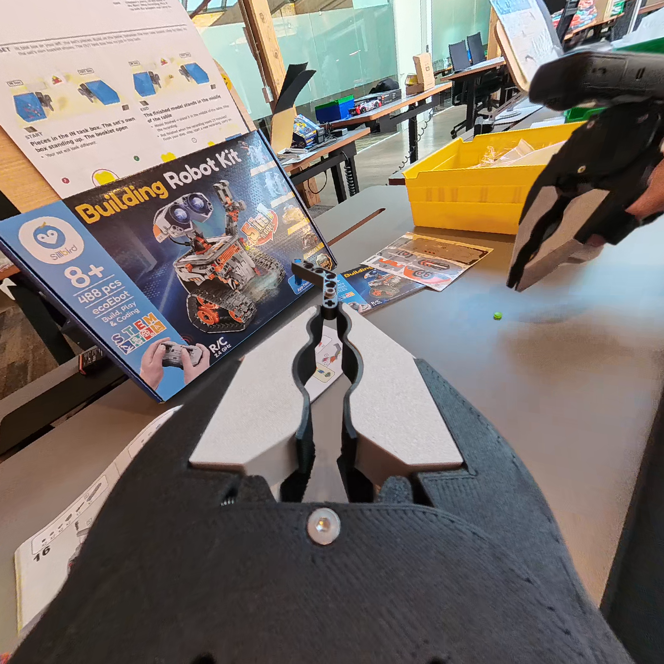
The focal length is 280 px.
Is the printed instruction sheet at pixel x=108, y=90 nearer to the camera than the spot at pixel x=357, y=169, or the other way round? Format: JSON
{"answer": "printed instruction sheet at pixel x=108, y=90"}

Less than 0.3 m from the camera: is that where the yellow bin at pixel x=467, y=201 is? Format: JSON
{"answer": false}

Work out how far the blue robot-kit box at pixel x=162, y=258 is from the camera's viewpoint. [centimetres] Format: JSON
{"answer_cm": 32.1}

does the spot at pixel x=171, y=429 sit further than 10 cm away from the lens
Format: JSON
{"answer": false}

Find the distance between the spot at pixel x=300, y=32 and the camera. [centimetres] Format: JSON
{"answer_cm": 385.9}

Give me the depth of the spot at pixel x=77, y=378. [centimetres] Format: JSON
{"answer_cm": 44.5}

